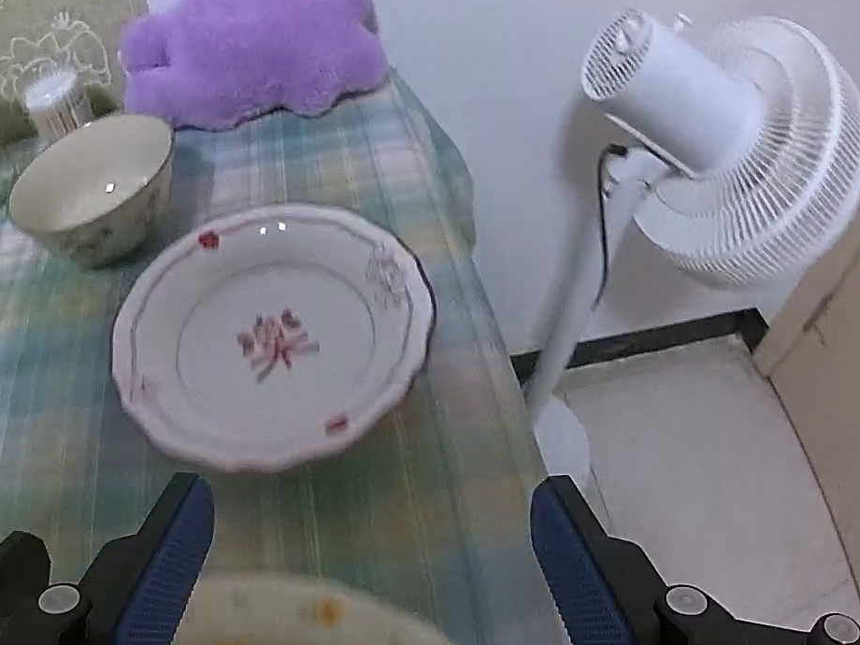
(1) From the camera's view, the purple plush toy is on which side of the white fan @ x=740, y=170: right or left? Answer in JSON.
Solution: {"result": "left"}
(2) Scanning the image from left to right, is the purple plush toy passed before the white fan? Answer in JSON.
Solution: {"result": "yes"}
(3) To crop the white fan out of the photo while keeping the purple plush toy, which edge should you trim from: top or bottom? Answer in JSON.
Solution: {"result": "bottom"}
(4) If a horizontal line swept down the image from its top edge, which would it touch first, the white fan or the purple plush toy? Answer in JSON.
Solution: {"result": "the purple plush toy"}
